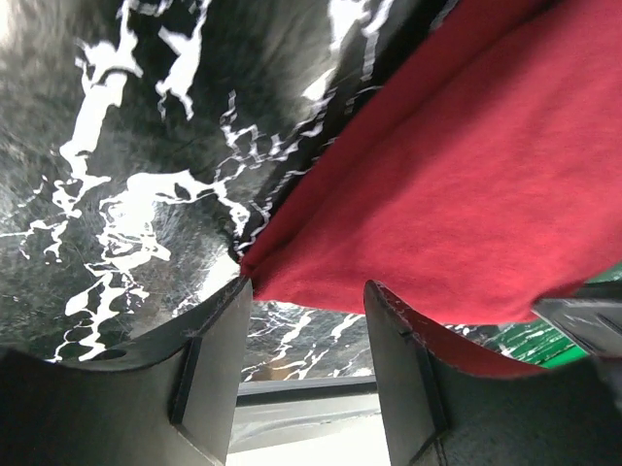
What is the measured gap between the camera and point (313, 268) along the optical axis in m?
0.154

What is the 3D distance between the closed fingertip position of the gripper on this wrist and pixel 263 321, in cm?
6.4

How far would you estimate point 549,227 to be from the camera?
0.590 ft

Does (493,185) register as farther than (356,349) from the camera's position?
No

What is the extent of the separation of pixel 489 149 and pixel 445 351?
7.9cm

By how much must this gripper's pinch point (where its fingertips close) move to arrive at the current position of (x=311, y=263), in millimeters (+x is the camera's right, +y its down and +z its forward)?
(2, -9, 1)

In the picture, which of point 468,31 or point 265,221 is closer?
point 468,31

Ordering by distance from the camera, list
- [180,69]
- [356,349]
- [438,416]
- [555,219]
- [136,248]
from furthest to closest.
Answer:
[356,349]
[555,219]
[136,248]
[180,69]
[438,416]

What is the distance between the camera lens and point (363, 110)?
0.115 metres

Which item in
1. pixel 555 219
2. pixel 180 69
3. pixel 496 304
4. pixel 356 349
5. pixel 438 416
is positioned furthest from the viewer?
pixel 356 349

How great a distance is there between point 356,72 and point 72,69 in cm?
7.1

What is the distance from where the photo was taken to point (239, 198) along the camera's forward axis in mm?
131

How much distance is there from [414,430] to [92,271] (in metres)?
0.119

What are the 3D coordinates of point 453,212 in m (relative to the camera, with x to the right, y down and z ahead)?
(0.057, -0.010, 0.152)

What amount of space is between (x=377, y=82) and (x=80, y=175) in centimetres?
9.0

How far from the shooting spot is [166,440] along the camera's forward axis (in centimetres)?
6.9

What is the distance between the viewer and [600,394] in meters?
0.033

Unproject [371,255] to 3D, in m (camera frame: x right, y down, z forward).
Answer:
(0.025, 0.008, 0.160)

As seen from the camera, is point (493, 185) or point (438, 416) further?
point (493, 185)

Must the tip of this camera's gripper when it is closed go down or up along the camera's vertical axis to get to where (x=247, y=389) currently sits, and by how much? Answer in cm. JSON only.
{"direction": "down", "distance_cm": 9.3}

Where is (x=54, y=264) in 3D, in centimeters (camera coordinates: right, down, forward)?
(-8.8, 1.0, 12.8)

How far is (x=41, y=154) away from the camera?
98mm

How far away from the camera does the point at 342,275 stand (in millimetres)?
164

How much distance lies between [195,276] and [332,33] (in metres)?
0.105

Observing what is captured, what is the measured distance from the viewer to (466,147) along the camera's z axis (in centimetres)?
12.2

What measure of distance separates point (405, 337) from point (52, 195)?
105mm

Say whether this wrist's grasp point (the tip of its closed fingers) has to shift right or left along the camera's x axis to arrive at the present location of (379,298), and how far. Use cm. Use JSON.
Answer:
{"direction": "right", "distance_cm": 2.3}
